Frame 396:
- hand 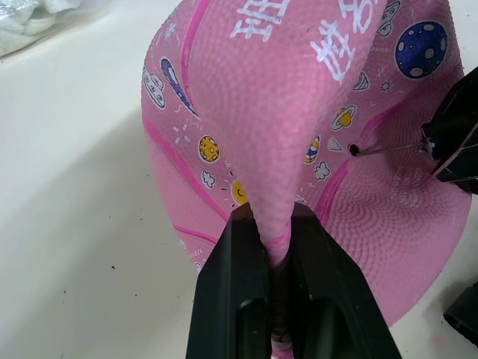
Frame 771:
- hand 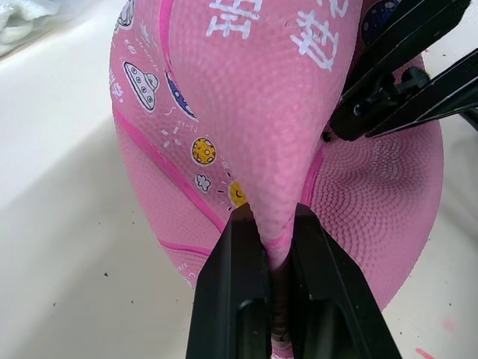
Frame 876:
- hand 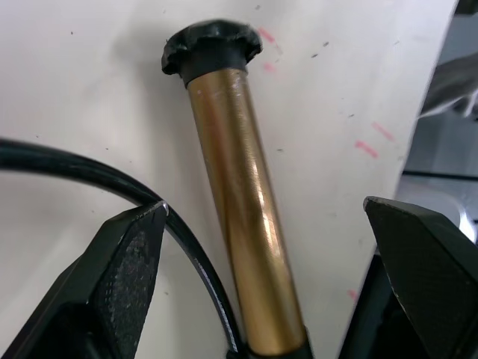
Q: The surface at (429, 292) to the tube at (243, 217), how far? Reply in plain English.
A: About 0.076 metres.
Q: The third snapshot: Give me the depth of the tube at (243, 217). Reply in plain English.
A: Its depth is about 0.131 metres.
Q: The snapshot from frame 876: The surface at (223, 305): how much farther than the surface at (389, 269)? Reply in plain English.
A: The surface at (223, 305) is farther by 0.054 metres.
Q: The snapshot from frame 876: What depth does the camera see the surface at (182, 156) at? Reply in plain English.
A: 0.144 metres.
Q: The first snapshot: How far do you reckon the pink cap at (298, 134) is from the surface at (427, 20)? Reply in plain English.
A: Roughly 0.117 metres.
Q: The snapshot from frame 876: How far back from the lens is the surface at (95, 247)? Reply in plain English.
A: It's 0.067 metres away.
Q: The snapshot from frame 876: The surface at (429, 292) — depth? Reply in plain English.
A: Its depth is about 0.069 metres.
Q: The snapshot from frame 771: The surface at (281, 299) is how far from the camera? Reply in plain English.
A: Maybe 0.070 metres.
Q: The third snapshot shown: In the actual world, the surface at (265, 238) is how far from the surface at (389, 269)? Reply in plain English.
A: My estimate is 0.056 metres.
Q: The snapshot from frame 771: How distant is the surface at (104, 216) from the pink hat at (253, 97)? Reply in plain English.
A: My estimate is 0.194 metres.
